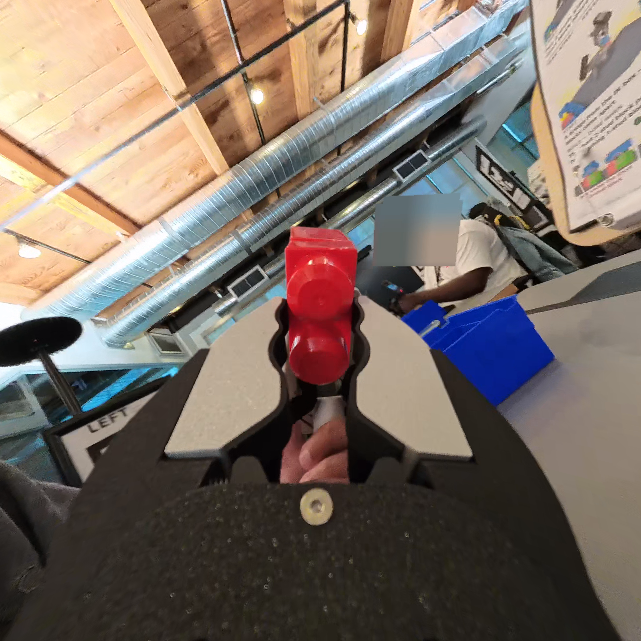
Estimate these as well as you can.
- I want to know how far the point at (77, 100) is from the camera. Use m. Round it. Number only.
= 1.92
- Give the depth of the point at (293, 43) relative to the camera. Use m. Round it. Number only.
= 2.45
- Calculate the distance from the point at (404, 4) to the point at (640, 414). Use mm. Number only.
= 4101
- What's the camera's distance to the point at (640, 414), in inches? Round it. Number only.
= 9
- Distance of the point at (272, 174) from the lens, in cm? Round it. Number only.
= 289
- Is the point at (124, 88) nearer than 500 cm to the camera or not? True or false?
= true
